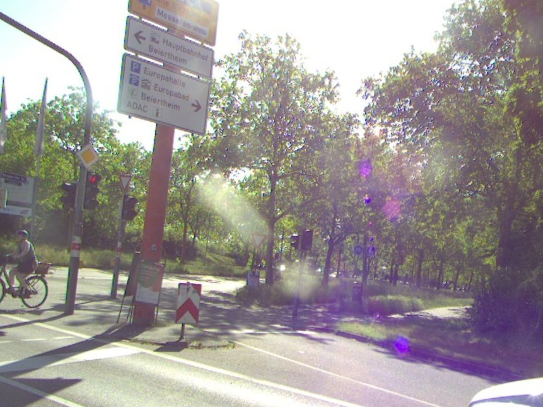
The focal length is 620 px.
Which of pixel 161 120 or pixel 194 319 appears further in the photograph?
pixel 161 120

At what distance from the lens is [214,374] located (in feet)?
29.2

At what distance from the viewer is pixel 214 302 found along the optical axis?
83.6 ft

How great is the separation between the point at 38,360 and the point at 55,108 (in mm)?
36737

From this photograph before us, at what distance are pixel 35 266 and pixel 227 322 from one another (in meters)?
5.00

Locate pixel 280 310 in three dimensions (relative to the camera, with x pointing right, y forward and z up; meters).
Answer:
(0.38, 24.66, -4.08)

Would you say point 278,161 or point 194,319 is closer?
point 194,319

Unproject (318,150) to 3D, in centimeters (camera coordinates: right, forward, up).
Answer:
(261, 3415, 269)

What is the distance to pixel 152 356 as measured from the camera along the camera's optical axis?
9861 mm

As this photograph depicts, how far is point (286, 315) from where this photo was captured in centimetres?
2242

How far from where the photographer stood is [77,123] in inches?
1661

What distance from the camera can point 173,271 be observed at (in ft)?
166

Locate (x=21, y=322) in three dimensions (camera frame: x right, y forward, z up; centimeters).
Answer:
(-468, 1256, -223)

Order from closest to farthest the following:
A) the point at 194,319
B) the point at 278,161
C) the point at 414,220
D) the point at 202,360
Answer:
the point at 202,360 < the point at 194,319 < the point at 414,220 < the point at 278,161

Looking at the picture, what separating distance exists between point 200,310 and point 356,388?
434cm

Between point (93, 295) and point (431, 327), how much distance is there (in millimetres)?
11096

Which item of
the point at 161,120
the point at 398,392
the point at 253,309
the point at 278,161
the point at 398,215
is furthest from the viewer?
the point at 278,161

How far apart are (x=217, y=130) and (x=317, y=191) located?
6.46 meters

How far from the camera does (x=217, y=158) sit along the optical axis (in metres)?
34.6

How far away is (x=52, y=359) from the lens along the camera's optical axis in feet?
28.6

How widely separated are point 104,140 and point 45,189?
4.74m

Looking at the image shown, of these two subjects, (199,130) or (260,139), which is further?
(260,139)

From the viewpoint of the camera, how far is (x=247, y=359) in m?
10.8
